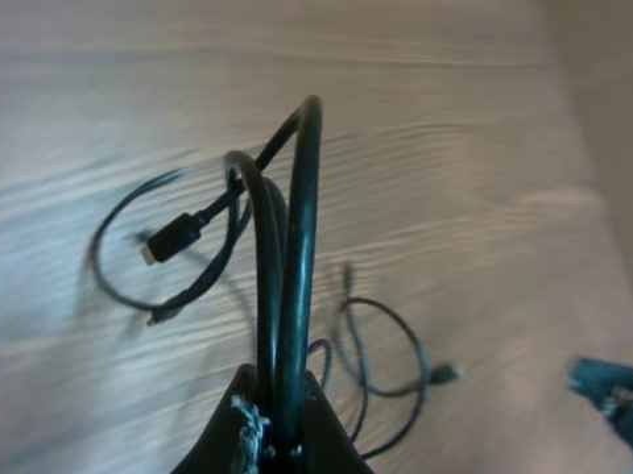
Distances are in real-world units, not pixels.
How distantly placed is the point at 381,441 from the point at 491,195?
1.151ft

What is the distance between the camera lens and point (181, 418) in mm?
324

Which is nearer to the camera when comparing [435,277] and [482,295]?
[435,277]

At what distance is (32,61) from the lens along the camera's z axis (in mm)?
313

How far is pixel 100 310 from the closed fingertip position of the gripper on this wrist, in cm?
26.3

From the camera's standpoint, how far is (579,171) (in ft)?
2.404

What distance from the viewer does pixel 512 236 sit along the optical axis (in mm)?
599

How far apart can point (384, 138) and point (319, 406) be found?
458 millimetres

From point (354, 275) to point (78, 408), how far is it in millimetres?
269

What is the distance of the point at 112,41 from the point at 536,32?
0.695 metres

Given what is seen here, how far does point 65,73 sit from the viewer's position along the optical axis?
0.325m

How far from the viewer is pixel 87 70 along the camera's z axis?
33.5 cm

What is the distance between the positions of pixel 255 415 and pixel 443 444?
1.497 ft

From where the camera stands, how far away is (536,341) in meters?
0.582

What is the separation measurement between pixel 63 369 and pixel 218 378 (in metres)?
0.116

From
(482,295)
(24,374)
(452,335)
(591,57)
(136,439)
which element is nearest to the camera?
(24,374)

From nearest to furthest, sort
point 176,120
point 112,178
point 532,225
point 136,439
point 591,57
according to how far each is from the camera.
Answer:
1. point 136,439
2. point 112,178
3. point 176,120
4. point 532,225
5. point 591,57

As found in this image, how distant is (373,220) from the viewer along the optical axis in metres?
0.470

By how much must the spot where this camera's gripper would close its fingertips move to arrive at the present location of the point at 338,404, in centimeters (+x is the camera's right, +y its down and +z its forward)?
(2.8, 12.4, 30.8)

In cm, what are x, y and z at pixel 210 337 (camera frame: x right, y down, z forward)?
(-8.8, 8.4, 34.9)

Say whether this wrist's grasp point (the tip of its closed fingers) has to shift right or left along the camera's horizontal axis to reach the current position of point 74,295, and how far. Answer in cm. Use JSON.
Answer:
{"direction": "left", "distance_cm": 16.9}

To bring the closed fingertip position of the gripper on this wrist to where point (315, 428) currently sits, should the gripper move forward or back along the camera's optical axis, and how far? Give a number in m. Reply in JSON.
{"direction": "back", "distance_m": 0.028}

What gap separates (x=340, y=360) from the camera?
41.4cm

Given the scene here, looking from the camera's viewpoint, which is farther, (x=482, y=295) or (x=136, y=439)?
(x=482, y=295)

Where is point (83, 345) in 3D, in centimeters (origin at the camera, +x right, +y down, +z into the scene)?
(-16.9, 7.9, 29.7)

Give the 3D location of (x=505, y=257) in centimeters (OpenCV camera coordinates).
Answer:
(24.7, 2.7, 58.1)

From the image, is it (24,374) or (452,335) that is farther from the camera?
(452,335)
